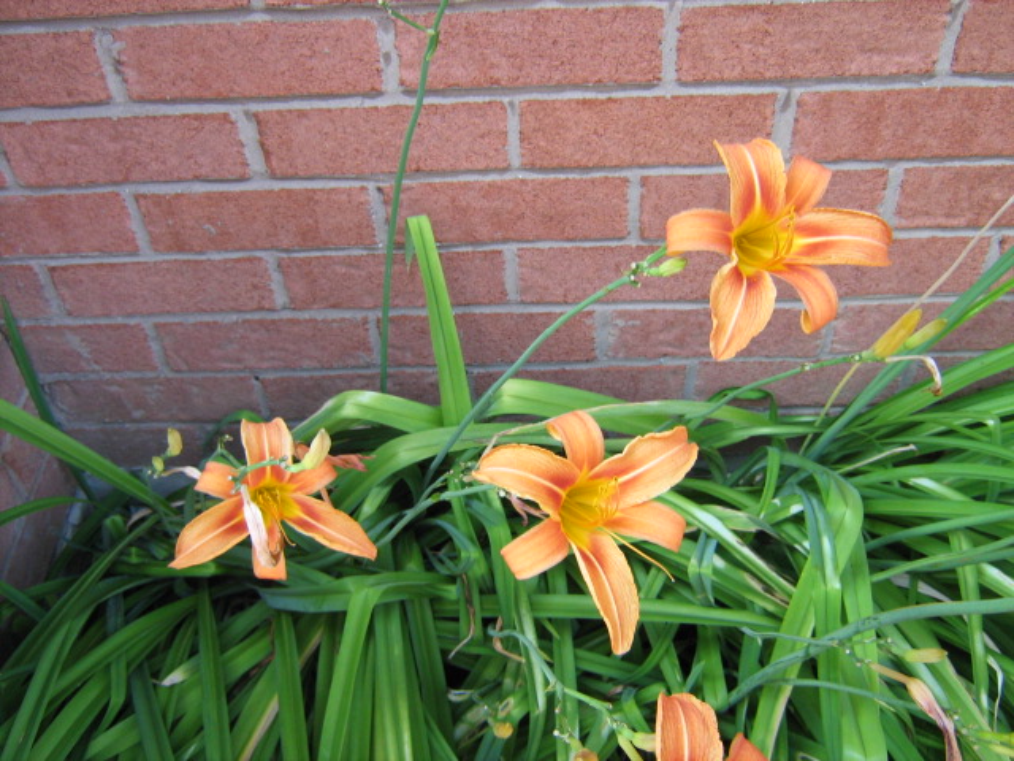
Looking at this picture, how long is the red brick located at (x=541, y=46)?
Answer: 7.3 in
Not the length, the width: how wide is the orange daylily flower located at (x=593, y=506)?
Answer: 4.7 in
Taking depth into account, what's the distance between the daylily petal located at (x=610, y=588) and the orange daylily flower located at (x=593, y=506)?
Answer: 2.0 in
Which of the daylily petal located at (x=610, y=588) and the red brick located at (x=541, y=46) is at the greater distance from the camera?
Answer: The red brick
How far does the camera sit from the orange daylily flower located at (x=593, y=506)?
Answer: 23.1 in
